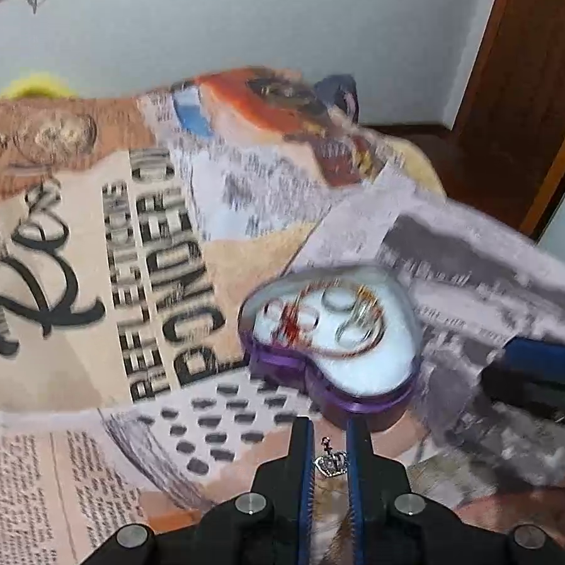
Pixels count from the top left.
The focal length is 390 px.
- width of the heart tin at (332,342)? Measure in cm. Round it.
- 10 centimeters, roughly.
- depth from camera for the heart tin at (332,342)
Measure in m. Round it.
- Maybe 0.21 meters.
